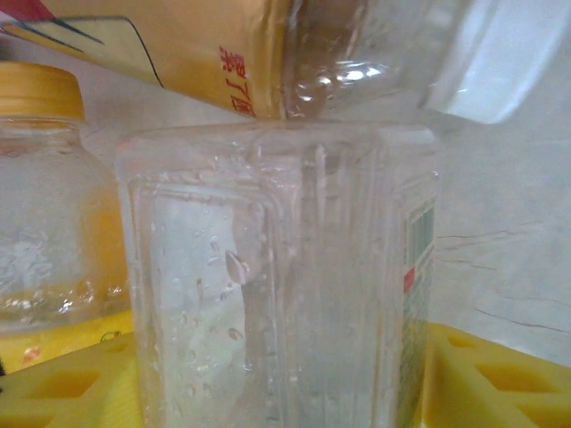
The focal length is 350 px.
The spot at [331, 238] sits 66 millimeters from the camera.
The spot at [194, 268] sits 70 millimeters from the camera.
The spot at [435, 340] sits 81 millimeters from the camera.
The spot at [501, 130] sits 104 millimeters from the camera.
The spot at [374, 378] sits 68 millimeters from the camera.
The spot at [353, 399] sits 68 millimeters from the camera.
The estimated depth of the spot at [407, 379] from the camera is 73 millimeters.
